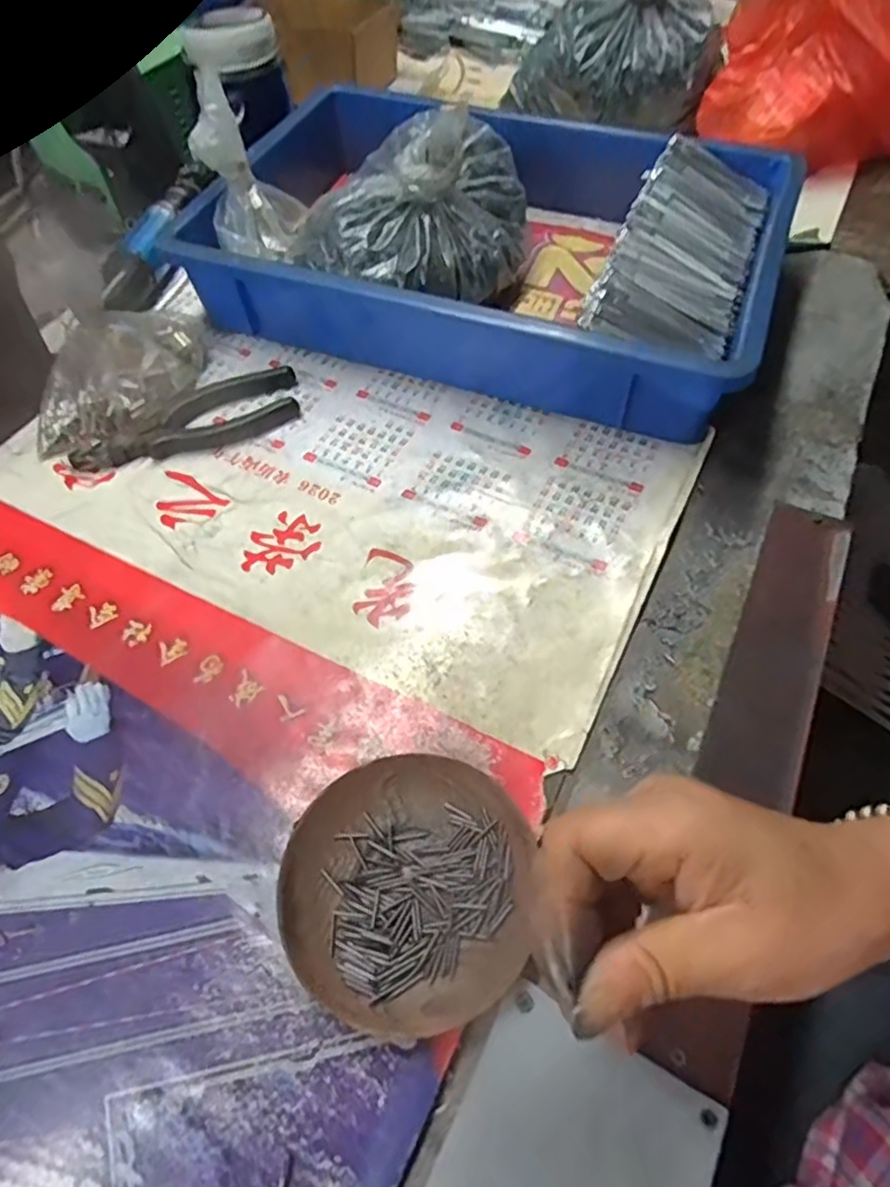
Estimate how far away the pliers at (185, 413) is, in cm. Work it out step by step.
Edge pixels: (68, 455), (294, 388)
Physical size across the line of sight ≈ 17.3 cm
Size in pixels = sqrt((294 - 68)^2 + (455 - 388)^2) = 236 px
Focal length ≈ 660 px
Distance from the camera = focal length * physical size / size in pixels = 660 * 17.3 / 236 = 48.4 cm
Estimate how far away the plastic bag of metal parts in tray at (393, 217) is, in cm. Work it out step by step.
Edge pixels: (288, 252), (527, 250)
Physical size across the line of sight ≈ 18.7 cm
Size in pixels = sqrt((527 - 288)^2 + (252 - 250)^2) = 239 px
Distance from the camera = focal length * physical size / size in pixels = 660 * 18.7 / 239 = 51.6 cm
